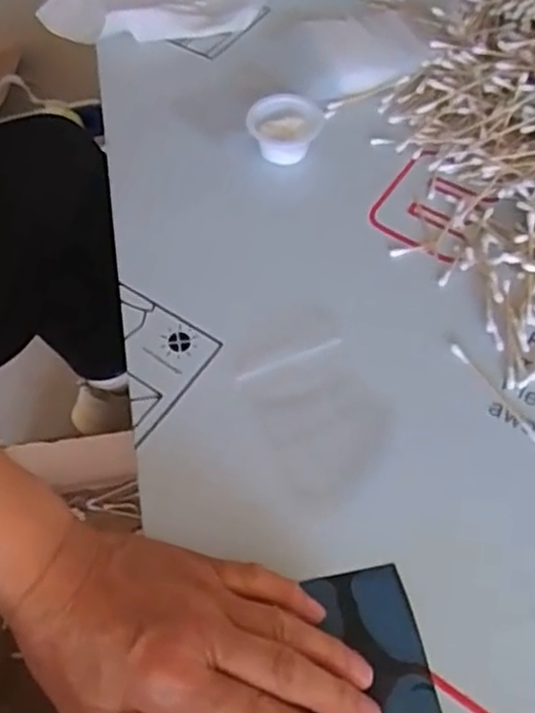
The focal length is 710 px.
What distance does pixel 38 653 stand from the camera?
311 mm

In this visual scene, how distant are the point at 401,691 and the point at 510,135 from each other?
353mm

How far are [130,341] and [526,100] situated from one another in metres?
0.312

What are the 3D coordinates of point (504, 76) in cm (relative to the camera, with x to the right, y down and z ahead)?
(16.8, -20.0, 50.9)

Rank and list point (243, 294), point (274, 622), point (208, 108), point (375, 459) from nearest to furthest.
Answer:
point (274, 622) → point (375, 459) → point (243, 294) → point (208, 108)

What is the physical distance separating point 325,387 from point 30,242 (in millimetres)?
277

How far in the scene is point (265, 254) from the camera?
19.05 inches

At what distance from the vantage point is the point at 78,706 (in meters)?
0.309

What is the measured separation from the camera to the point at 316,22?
21.96 inches

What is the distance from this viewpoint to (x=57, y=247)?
0.555 metres

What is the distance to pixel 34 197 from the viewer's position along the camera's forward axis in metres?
0.537

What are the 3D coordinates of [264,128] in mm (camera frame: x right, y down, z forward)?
(-2, -163, 498)

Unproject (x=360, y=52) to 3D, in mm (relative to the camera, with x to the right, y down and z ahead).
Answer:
(72, -236, 544)

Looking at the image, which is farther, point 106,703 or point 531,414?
point 531,414

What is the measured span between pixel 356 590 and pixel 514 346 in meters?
0.172

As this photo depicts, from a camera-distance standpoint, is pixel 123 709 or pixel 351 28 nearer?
pixel 123 709

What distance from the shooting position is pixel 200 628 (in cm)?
32.0

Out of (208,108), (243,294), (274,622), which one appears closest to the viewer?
(274,622)

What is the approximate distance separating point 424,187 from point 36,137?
28.8 cm

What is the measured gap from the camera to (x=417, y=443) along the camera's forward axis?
41.6 cm

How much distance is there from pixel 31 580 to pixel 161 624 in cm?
6.0

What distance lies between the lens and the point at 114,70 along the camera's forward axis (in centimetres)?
56.5
